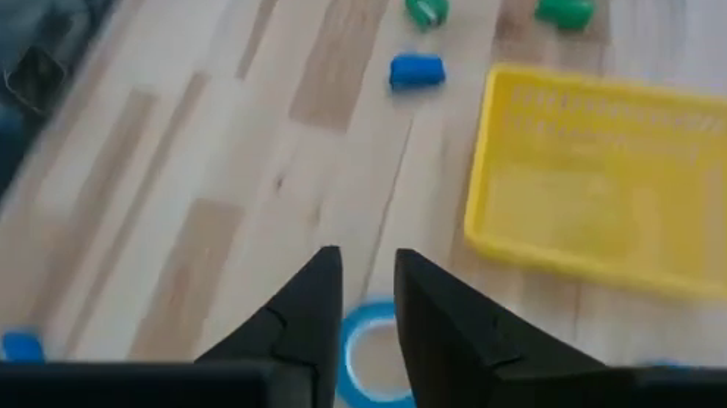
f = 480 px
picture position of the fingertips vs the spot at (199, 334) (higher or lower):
higher
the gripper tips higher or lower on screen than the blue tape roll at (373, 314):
higher
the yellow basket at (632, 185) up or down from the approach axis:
down
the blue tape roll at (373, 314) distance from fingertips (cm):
17.7
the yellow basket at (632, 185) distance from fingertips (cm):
26.8
